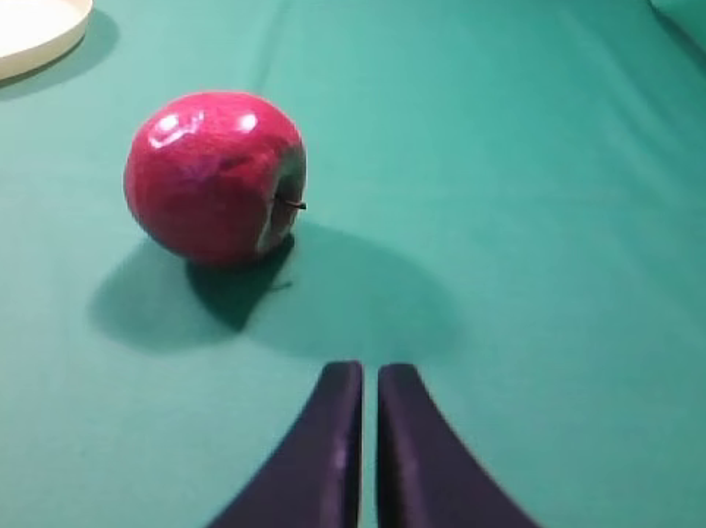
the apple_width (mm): 79
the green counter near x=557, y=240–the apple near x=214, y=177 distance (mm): 174
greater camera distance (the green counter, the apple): green counter
